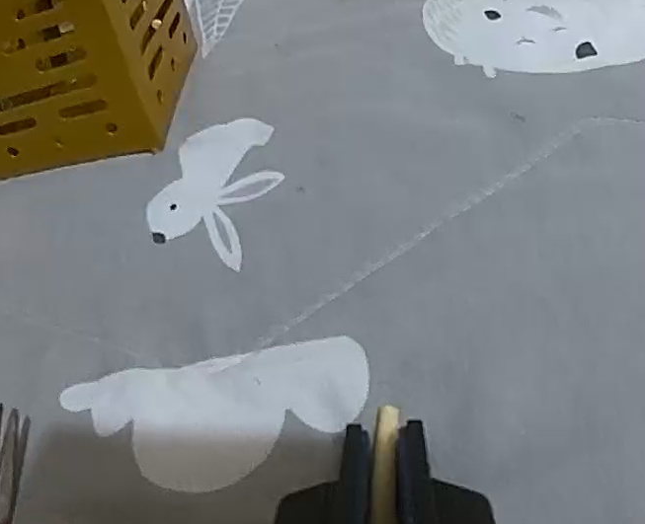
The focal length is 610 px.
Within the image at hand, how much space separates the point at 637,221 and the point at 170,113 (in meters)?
0.162

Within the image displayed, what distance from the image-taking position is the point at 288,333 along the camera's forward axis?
0.488ft

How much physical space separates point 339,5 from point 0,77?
142 mm

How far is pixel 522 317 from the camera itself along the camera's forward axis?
0.457 ft

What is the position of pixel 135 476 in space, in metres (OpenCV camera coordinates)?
(-0.044, 0.049, 0.131)

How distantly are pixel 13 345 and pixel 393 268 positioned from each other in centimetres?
11.2

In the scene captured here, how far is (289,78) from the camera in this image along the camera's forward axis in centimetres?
21.7

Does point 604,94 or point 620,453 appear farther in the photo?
point 604,94

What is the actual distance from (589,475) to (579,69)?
14.7 cm

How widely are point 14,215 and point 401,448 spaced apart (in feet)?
0.533

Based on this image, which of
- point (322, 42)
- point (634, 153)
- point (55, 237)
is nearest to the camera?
point (634, 153)

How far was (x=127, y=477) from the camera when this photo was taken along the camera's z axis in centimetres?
13.2

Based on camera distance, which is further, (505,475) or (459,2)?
(459,2)

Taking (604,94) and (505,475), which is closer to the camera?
(505,475)

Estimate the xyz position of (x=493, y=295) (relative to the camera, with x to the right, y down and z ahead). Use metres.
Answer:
(0.042, 0.008, 0.145)

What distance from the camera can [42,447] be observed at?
0.140 meters

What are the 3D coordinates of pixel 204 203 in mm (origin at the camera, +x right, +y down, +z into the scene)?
(-36, -18, 183)

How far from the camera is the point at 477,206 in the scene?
16.3cm

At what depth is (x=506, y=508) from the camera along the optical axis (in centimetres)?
11.2

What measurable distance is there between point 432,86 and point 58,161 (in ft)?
0.456

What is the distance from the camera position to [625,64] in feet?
0.641

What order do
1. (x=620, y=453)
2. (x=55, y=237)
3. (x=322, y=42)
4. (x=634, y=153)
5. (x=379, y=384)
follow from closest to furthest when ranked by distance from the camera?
(x=620, y=453), (x=379, y=384), (x=634, y=153), (x=55, y=237), (x=322, y=42)

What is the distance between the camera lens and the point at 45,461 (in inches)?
5.40
